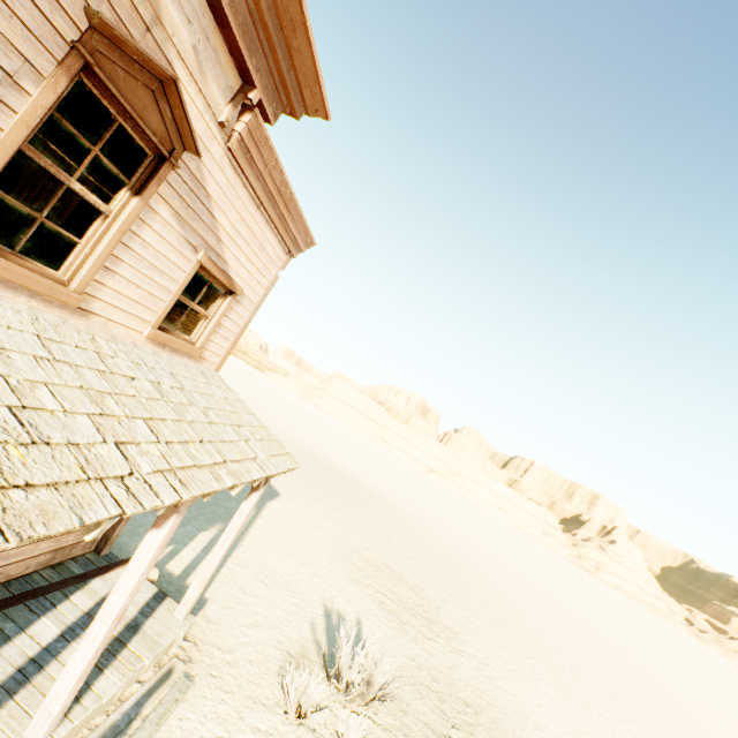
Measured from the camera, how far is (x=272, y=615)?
7.95 metres

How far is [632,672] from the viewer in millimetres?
20719

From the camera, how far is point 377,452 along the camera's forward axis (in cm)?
7462

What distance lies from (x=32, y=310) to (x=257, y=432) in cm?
321

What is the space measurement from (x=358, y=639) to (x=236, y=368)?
7521 cm

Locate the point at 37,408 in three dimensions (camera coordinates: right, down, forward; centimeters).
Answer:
(-221, 27, 246)

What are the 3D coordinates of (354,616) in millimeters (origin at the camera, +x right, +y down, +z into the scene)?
(-382, 6562, 9789)

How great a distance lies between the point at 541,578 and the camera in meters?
35.9

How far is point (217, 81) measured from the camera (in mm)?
3963

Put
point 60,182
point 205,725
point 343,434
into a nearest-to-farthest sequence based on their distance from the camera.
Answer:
point 205,725 < point 60,182 < point 343,434

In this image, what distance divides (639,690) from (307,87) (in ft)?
90.4

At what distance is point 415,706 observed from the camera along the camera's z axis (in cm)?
774

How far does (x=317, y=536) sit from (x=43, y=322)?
40.3ft

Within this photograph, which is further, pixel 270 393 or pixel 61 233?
pixel 270 393

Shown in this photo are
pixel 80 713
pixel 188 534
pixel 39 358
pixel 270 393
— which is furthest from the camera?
pixel 270 393

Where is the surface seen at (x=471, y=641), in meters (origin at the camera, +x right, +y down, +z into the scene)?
(3.44, 9.19, 12.44)

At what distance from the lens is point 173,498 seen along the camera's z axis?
9.39ft

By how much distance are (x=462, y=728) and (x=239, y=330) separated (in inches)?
377

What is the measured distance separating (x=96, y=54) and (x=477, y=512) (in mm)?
80310

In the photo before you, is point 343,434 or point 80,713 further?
point 343,434

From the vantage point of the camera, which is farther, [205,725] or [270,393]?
[270,393]

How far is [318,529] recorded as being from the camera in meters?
14.4

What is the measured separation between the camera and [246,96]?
4.26 meters
